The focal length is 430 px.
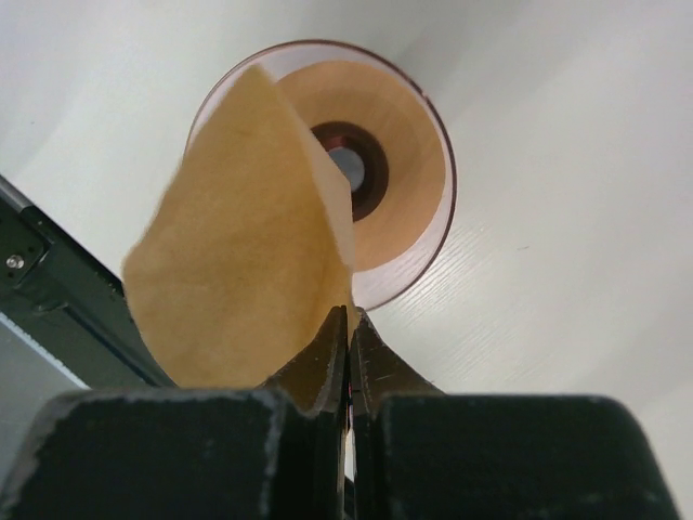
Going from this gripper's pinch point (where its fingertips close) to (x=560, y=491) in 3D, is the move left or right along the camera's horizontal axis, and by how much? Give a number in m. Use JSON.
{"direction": "right", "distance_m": 0.016}

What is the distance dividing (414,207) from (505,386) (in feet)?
0.89

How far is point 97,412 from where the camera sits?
3.3 cm

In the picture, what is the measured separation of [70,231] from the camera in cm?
42.3

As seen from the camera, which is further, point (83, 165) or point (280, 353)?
point (83, 165)

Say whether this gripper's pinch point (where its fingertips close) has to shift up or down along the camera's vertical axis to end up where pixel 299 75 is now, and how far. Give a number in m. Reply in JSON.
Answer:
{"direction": "up", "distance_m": 0.121}

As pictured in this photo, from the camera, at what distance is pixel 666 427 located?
429 millimetres

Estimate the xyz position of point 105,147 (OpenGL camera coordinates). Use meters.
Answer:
(-0.231, 0.109, -0.395)

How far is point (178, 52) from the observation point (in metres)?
0.36

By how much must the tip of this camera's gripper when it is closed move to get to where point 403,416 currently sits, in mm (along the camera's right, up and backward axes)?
(5, 5, 116)

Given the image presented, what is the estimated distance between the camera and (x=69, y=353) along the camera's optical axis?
46.1 cm

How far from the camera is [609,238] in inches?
14.93

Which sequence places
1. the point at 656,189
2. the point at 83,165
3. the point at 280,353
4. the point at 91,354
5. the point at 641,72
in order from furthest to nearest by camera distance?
the point at 91,354
the point at 83,165
the point at 656,189
the point at 641,72
the point at 280,353

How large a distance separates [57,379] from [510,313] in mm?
501

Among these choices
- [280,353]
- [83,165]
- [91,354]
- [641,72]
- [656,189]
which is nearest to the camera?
[280,353]

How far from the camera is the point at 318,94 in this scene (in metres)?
0.23

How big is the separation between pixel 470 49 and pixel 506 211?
14.0cm

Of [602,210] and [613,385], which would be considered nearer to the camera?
[602,210]

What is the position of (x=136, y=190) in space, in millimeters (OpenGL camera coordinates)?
(-206, 70, -404)

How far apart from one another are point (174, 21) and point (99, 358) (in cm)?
35.0

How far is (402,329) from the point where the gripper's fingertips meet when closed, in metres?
0.28

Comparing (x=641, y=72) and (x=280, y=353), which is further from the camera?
(x=641, y=72)

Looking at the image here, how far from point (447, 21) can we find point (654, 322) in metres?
0.33

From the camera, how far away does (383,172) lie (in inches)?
9.73

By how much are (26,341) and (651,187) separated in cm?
64.6

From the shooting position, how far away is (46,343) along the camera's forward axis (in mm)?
461

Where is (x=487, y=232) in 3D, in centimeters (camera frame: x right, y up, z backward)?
(12.5, 2.8, -38.7)
